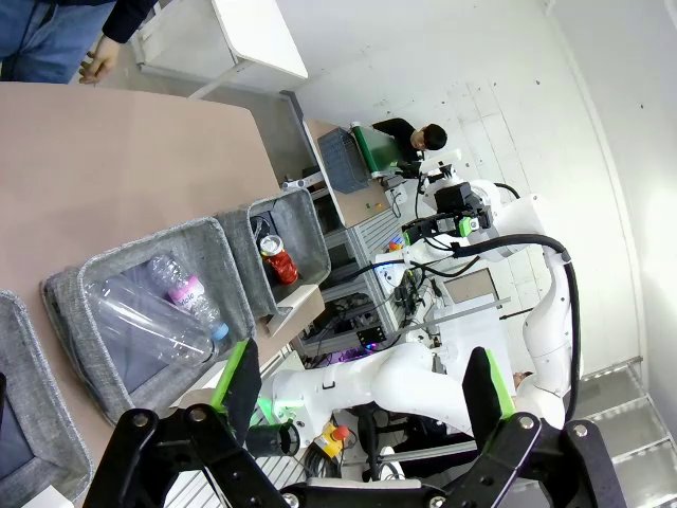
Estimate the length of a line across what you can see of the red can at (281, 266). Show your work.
Physical size: about 11.9 cm
Opposite edges: (265, 236), (290, 283)
Apparent size = sqrt((290 - 265)^2 + (283 - 236)^2) = 53 px
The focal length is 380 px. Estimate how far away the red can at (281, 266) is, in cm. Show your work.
Distance from the camera = focal length * physical size / apparent size = 380 * 11.9 / 53 = 85.3 cm
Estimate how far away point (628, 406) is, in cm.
273.6
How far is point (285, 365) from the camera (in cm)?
102.3
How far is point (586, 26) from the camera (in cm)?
177.4
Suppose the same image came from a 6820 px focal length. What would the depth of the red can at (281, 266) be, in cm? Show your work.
Distance from the camera = focal length * physical size / apparent size = 6820 * 11.9 / 53 = 1531.3 cm
